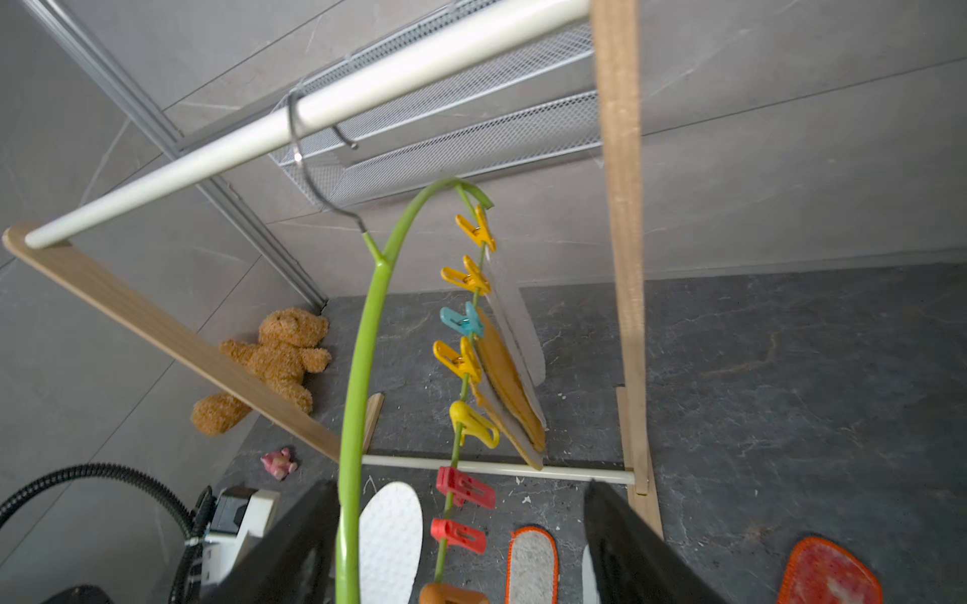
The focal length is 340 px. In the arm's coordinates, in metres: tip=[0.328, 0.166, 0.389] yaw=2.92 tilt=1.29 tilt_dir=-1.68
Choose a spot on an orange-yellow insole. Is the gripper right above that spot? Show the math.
Orange-yellow insole: pixel (505, 376)
Where the gripper would land: below the image
Offset right in the image ≈ -0.029 m
Offset up in the image ≈ 0.161 m
Image right, in the arm's axes = (cos(yaw), sin(yaw)) = (cos(2.92), sin(2.92)) = (-0.976, 0.220)
Image up, in the arm's axes = (-sin(yaw), cos(yaw)) = (-0.220, -0.976)
Move = offset right · image right + offset up · image up = -0.029 · (-0.976, 0.220) + 0.161 · (-0.220, -0.976) = (-0.007, -0.164) m
New position = tip + move = (0.328, 0.166) + (-0.007, -0.164) = (0.321, 0.002) m
Length of the move = √((-0.007)² + (-0.164)²) = 0.164 m
Lined up (within 0.02 m)? 0.164 ≥ 0.02, so no
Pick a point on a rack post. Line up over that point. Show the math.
Rack post: pixel (623, 262)
Where the gripper would land: below the image
Offset right in the image ≈ 0.070 m
Offset up in the image ≈ 0.095 m
Image right, in the arm's axes = (cos(yaw), sin(yaw)) = (cos(2.92), sin(2.92)) = (-0.976, 0.220)
Image up, in the arm's axes = (-sin(yaw), cos(yaw)) = (-0.220, -0.976)
Move = offset right · image right + offset up · image up = 0.070 · (-0.976, 0.220) + 0.095 · (-0.220, -0.976) = (-0.089, -0.077) m
New position = tip + move = (0.328, 0.166) + (-0.089, -0.077) = (0.239, 0.089) m
Length of the move = √((-0.089)² + (-0.077)²) = 0.118 m
Lined up before the move (within 0.02 m)? 0.118 ≥ 0.02, so no
